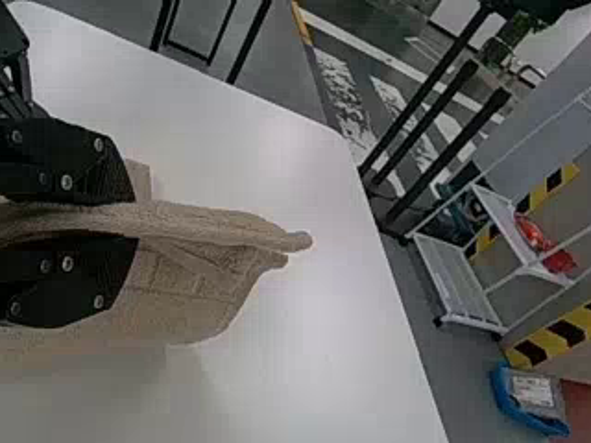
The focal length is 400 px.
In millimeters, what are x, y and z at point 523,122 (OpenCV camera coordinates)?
(1282, -558, 2322)

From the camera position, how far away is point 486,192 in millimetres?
2049

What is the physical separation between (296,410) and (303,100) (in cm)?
290.3

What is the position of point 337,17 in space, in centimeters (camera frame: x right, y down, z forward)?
(58.4, -291.5, 572.7)

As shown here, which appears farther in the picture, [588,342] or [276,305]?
[588,342]

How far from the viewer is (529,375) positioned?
5.864 ft

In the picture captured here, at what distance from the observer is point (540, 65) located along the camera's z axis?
835.5 cm

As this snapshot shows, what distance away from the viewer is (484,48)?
29.675 ft

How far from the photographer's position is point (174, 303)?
9.85 inches

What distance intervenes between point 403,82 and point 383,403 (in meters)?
5.127

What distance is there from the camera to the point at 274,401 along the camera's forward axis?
0.349m

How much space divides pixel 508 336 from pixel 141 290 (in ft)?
7.183

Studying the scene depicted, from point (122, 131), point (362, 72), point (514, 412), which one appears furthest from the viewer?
point (362, 72)

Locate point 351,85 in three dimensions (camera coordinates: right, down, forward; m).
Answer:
(0.535, -1.308, 3.887)

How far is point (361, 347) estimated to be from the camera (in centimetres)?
43.9

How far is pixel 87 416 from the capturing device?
0.272m

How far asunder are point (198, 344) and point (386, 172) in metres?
2.259

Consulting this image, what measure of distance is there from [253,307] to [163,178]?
0.625ft

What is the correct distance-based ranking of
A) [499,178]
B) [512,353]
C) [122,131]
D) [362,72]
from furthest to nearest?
[362,72]
[499,178]
[512,353]
[122,131]

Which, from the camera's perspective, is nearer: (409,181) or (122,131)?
(122,131)

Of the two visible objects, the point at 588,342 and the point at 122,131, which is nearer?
the point at 122,131

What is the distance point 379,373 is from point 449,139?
13.748 ft

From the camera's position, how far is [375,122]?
3475 millimetres
